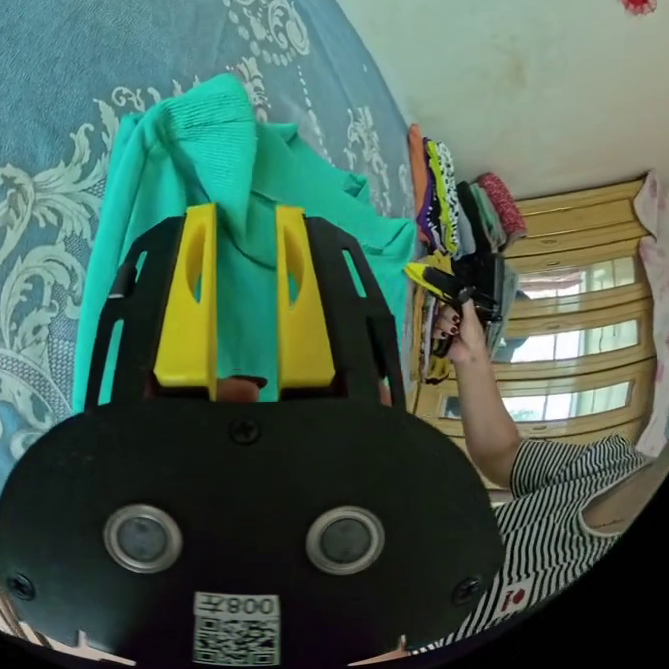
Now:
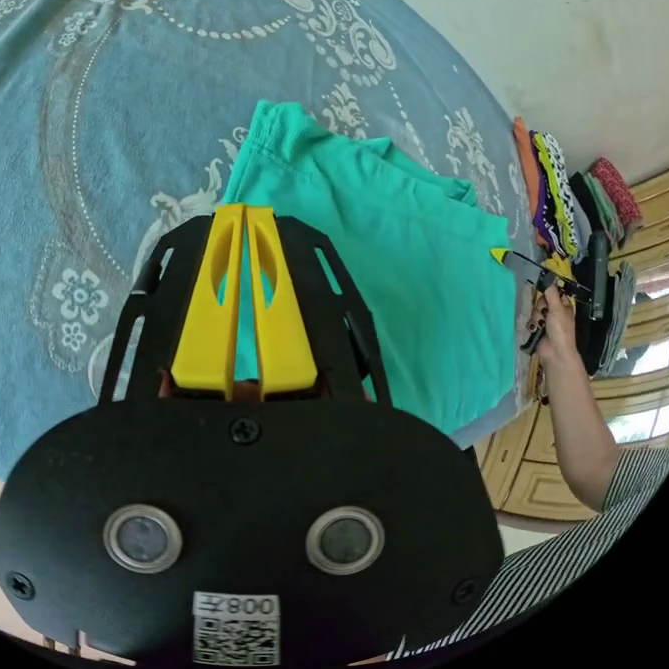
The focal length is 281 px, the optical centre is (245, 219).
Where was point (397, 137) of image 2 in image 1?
[299, 124]
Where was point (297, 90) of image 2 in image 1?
[199, 54]
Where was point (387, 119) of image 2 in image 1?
[291, 104]
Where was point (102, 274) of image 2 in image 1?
out of view
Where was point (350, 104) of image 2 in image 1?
[255, 81]
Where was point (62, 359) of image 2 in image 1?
out of view
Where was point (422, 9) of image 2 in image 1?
[345, 4]
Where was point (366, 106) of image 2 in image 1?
[271, 86]
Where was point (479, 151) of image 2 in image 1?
[374, 149]
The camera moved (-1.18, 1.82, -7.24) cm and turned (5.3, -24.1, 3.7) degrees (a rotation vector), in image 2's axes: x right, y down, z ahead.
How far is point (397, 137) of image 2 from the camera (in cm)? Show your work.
In image 1: (299, 124)
Lens distortion: too large to triangulate
Depth by eye ≈ 62.6 cm
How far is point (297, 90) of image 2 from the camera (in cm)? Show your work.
In image 1: (199, 54)
Lens distortion: too large to triangulate
Depth by eye ≈ 52.6 cm
